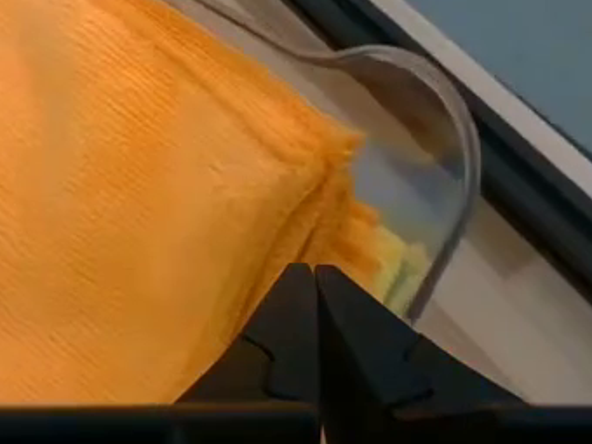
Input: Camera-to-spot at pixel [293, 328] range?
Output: 3.1 inches
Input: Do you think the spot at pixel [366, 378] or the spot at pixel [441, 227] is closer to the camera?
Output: The spot at pixel [366, 378]
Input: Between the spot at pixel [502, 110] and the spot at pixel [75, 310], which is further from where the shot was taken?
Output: The spot at pixel [502, 110]
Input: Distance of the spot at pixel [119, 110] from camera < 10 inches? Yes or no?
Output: Yes
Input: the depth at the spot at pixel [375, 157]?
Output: 9.0 inches
